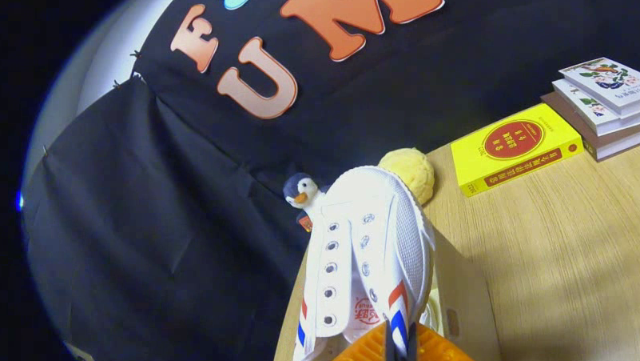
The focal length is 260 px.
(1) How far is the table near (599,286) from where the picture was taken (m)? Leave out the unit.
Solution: 0.146
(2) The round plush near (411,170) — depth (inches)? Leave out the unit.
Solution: 20.2
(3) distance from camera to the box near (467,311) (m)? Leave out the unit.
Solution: 0.189
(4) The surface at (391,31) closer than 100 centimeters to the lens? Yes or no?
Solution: yes
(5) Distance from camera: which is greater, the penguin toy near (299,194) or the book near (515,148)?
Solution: penguin toy
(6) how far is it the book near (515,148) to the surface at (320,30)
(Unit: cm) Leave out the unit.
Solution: 63.4
